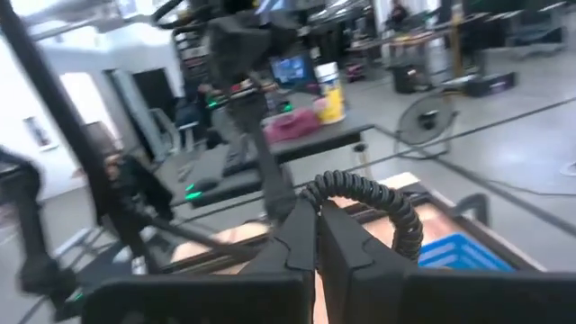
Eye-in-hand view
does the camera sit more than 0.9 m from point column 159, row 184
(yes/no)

yes

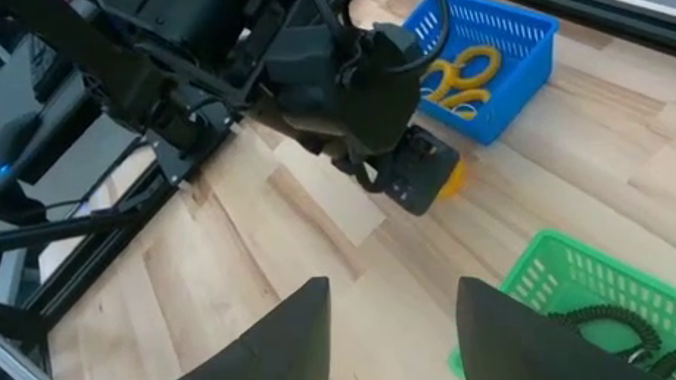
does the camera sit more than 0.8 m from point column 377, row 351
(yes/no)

no

